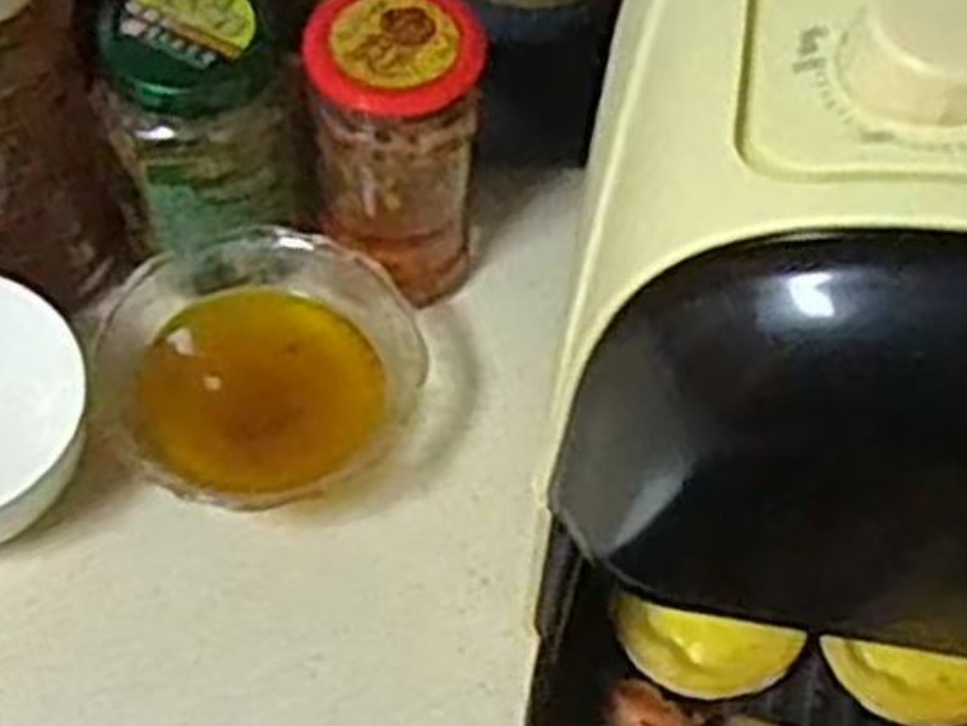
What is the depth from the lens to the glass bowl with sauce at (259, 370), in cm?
55.3
